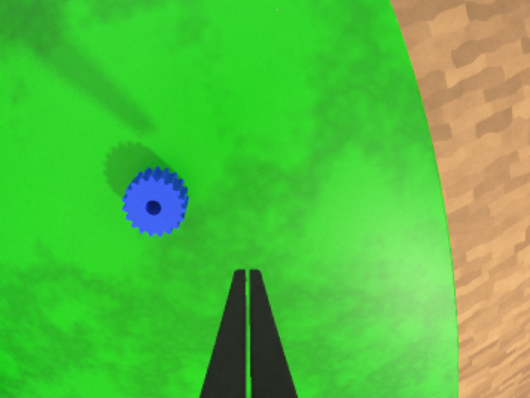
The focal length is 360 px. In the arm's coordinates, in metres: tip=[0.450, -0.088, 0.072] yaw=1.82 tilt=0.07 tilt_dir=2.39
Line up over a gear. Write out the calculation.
Gear: at (161, 193)
Where the gripper would land: (241, 214)
Gap right in the image ≈ -0.034 m
Gap up in the image ≈ 0.017 m
Image right, in the arm's axes = (cos(yaw), sin(yaw)) = (cos(1.82), sin(1.82)) = (-0.247, 0.969)
Image up, in the arm's axes = (-sin(yaw), cos(yaw)) = (-0.969, -0.247)
Move = gap right · image right + gap up · image up = -0.034 · (-0.247, 0.969) + 0.017 · (-0.969, -0.247) = (-0.008, -0.037) m
Target = tip + move = (0.450, -0.088) + (-0.008, -0.037) = (0.442, -0.125) m
Length of the move = √((-0.008)² + (-0.037)²) = 0.038 m
Lined up to begin with (within 0.02 m)? 0.038 ≥ 0.02, so no
